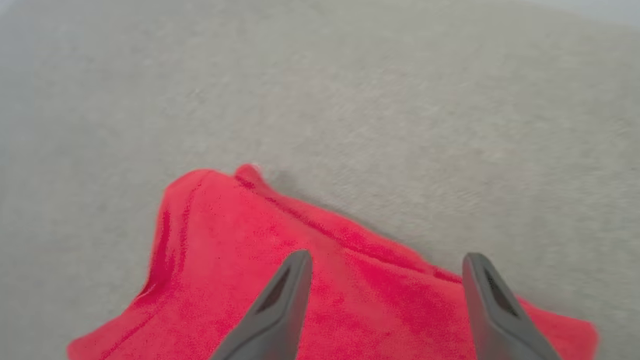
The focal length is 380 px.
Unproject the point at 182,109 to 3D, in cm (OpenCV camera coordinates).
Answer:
(-10.5, -5.5, 32.7)

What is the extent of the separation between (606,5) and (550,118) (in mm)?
345

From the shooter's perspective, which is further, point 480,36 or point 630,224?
point 480,36

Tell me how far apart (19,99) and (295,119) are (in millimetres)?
295

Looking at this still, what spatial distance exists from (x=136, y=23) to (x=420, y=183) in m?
0.342

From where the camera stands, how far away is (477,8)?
1.025ft

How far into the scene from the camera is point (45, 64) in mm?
430

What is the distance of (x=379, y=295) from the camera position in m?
0.185

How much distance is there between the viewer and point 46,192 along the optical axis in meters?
0.332

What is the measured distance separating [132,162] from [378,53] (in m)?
0.204

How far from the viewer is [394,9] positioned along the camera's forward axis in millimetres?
333

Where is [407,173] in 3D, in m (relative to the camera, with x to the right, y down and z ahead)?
(0.056, -0.004, 0.240)

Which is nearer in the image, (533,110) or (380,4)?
(533,110)

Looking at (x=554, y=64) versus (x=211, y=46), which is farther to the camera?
(x=211, y=46)

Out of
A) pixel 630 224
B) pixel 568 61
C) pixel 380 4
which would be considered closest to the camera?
pixel 630 224

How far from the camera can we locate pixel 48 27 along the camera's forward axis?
0.477 metres

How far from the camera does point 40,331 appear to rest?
28.2 cm

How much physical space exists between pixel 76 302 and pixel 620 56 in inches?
16.34

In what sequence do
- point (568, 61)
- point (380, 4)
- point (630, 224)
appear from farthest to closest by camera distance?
point (380, 4), point (568, 61), point (630, 224)

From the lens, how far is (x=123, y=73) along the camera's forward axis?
37.7 centimetres

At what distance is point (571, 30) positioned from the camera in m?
0.276

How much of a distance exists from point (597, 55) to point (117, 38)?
1.404ft

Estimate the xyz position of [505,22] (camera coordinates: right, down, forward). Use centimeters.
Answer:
(14.8, -12.7, 29.6)
